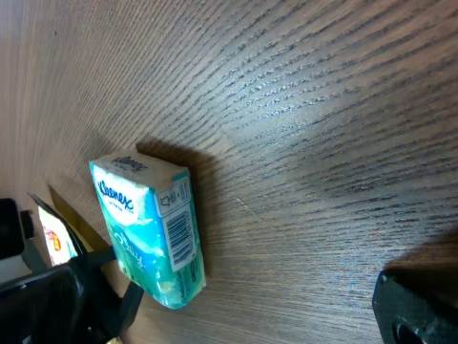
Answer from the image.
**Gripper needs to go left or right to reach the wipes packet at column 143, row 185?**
left

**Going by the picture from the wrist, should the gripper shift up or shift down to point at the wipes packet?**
up

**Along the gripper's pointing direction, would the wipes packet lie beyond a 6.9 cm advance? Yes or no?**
no

